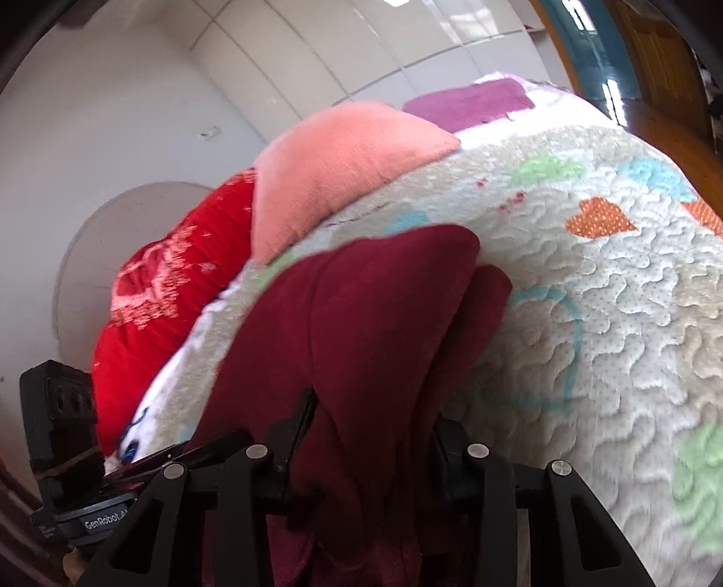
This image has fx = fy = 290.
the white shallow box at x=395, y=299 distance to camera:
Not in the image
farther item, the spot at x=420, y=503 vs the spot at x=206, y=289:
The spot at x=206, y=289
